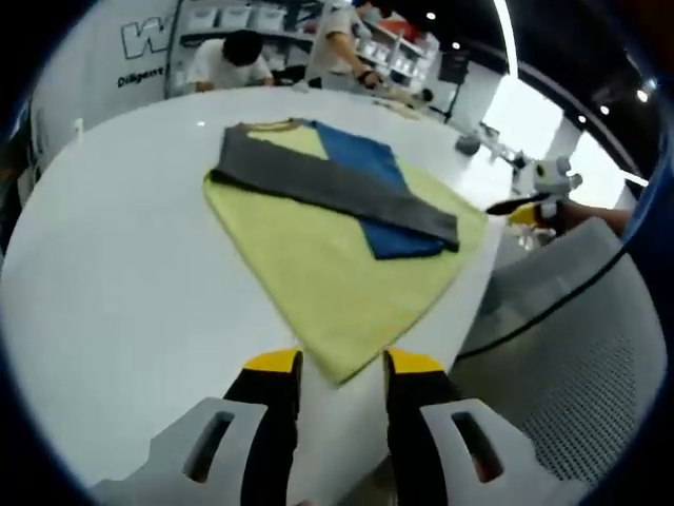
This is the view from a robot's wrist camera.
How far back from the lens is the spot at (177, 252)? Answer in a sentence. The spot at (177, 252) lies at roughly 15.3 centimeters from the camera.
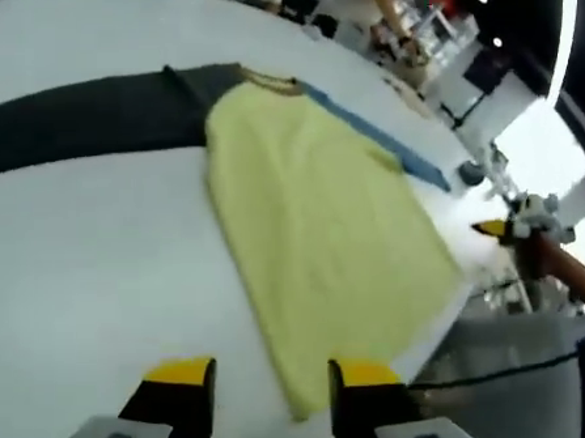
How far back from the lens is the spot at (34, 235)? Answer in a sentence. The spot at (34, 235) lies at roughly 10.8 centimeters from the camera.
